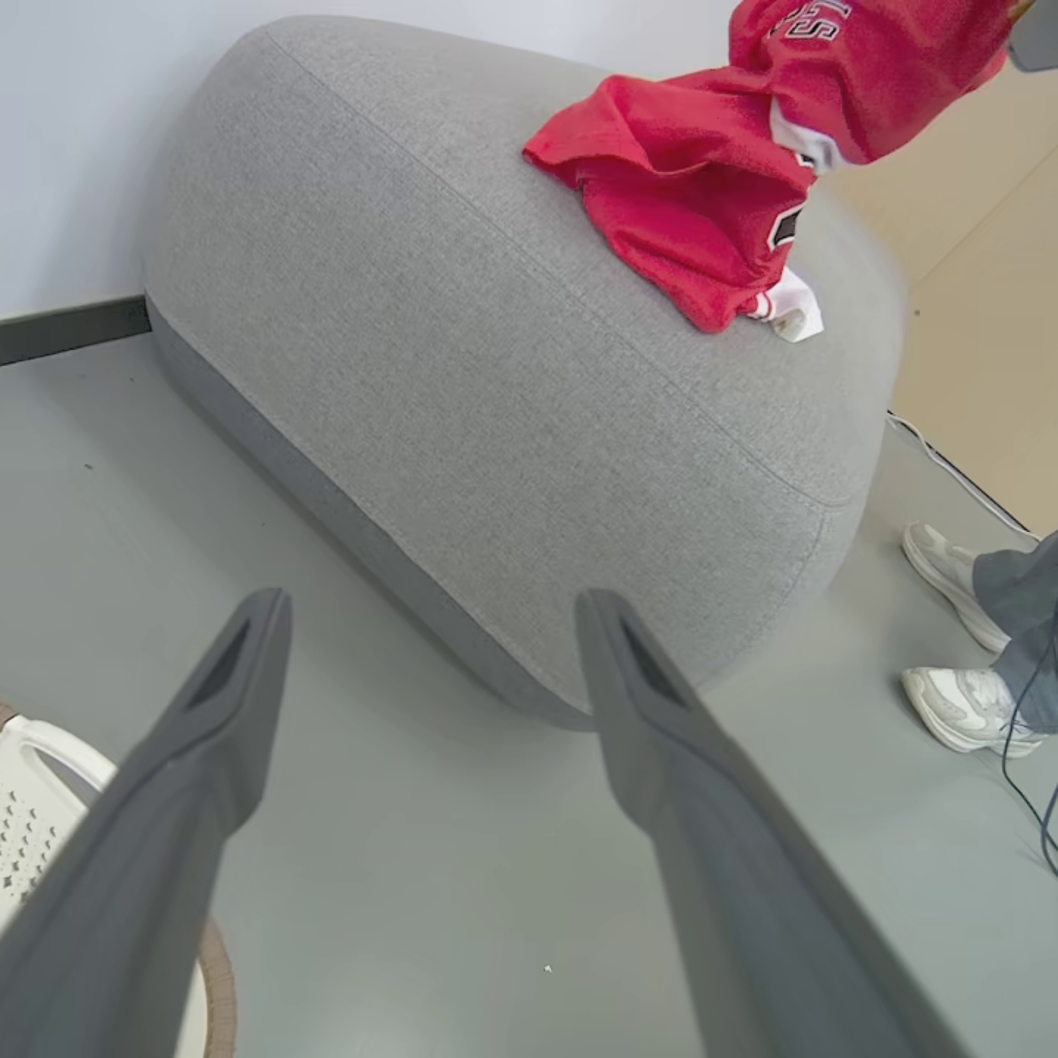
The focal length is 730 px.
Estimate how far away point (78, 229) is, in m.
0.566
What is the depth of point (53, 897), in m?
0.060
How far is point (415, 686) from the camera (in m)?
0.594
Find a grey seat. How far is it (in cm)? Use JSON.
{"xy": [544, 445], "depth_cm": 43.6}
